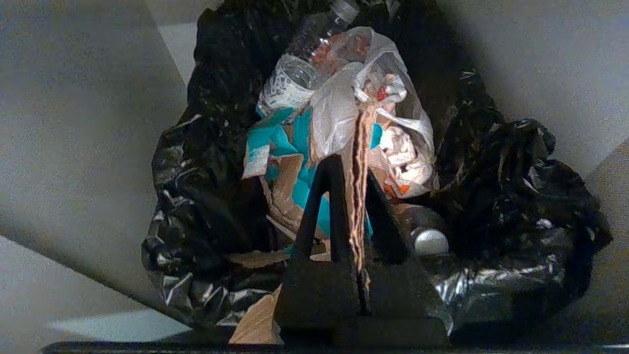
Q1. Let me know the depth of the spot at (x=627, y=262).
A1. It's roughly 23.6cm from the lens.

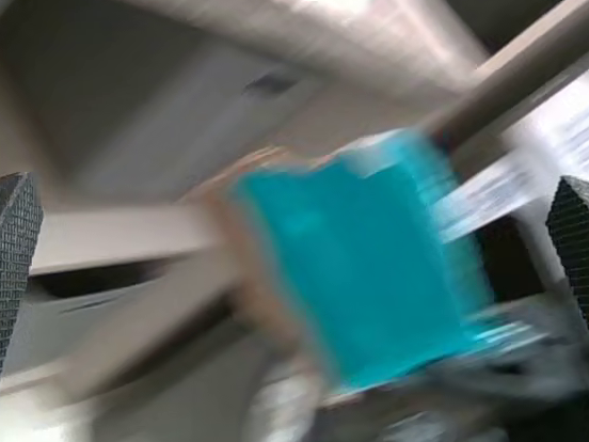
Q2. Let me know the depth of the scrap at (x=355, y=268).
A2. It's roughly 17.6cm from the lens.

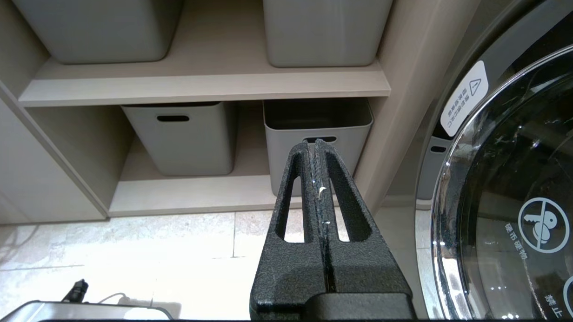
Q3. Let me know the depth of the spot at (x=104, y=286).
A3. It's roughly 76.7cm from the lens.

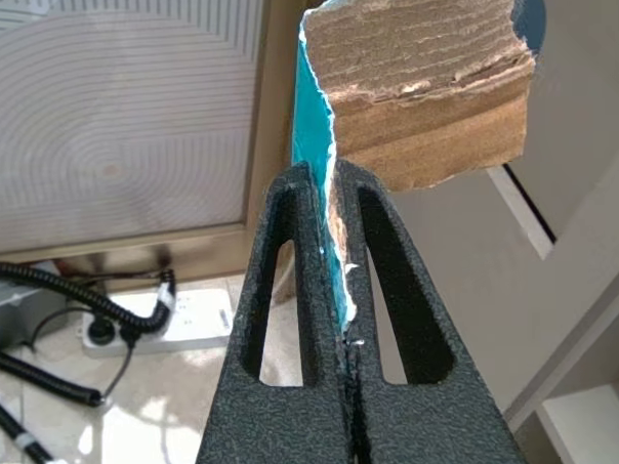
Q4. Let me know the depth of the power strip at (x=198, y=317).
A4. It's roughly 108.7cm from the lens.

